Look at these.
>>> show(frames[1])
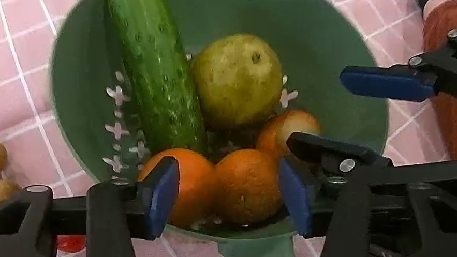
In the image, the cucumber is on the left.
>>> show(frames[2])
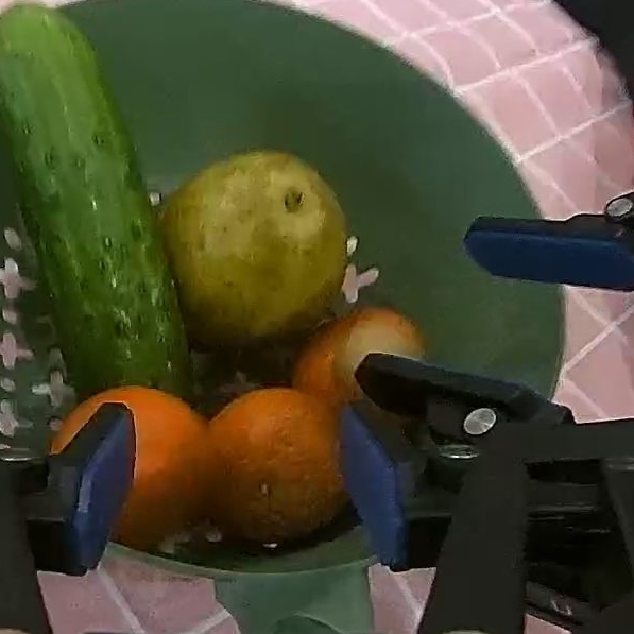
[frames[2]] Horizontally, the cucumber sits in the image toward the left.
